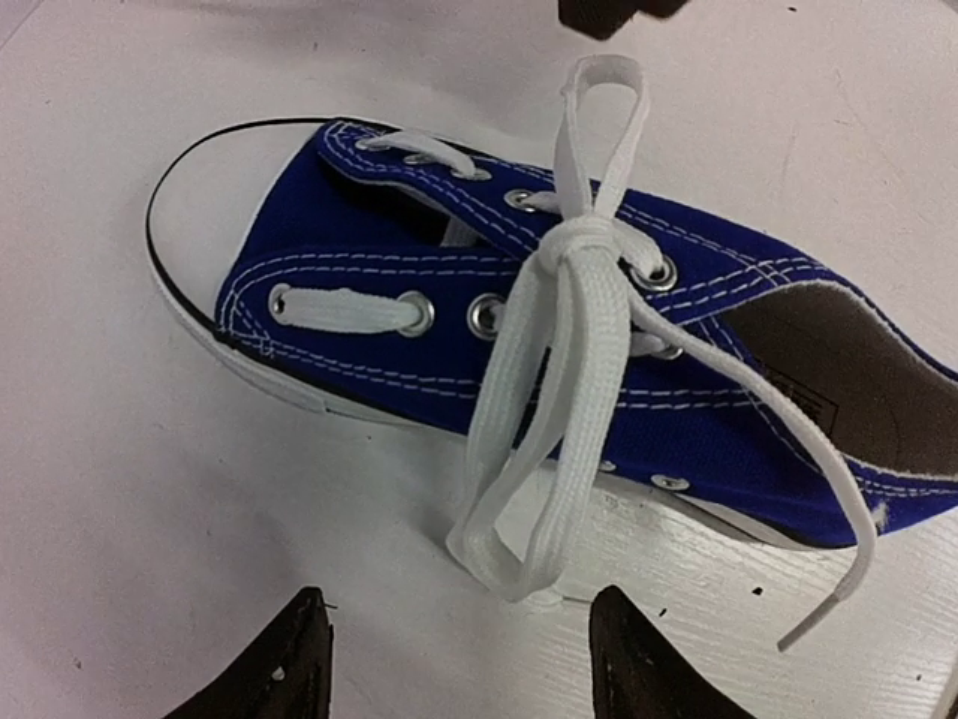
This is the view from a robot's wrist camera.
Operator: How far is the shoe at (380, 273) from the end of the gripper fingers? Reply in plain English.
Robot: The shoe at (380, 273) is located 7.2 centimetres from the end effector's fingertips.
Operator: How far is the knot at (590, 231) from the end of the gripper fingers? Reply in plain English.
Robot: The knot at (590, 231) is located 7.6 centimetres from the end effector's fingertips.
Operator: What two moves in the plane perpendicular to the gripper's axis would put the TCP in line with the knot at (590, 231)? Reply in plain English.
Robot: The alignment correction needed for the knot at (590, 231) in gripper coordinates is 2.1 centimetres right and 6.9 centimetres up.
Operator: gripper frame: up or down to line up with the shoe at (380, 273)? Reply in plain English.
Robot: For pointing at the shoe at (380, 273), the required vertical shift in the end effector's frame is up.
